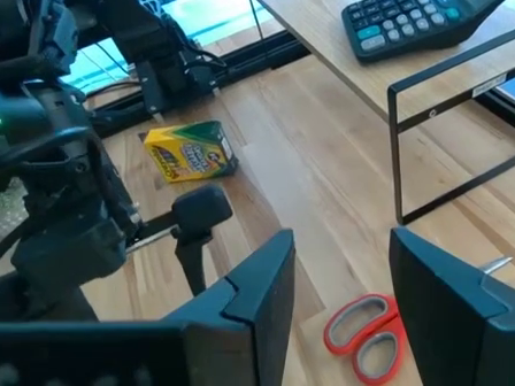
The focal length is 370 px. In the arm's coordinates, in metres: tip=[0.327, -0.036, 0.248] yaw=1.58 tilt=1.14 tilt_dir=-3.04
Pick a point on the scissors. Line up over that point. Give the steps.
Scissors: at (361, 334)
Spot straight below the gripper: below the picture
Gap right in the picture ≈ -0.018 m
Gap up in the picture ≈ 0.071 m
Picture right, in the arm's axes = (cos(yaw), sin(yaw)) = (cos(1.58), sin(1.58)) = (-0.009, 1.000)
Picture up, in the arm's axes = (-sin(yaw), cos(yaw)) = (-1.000, -0.009)
Move = gap right · picture right + gap up · picture up = -0.018 · (-0.009, 1.000) + 0.071 · (-1.000, -0.009) = (-0.071, -0.019) m
Goal = tip + move = (0.327, -0.036) + (-0.071, -0.019) = (0.256, -0.055) m
Distance to move = √((-0.071)² + (-0.019)²) = 0.073 m
Lined up to begin with (within 0.02 m)? 0.073 ≥ 0.02, so no
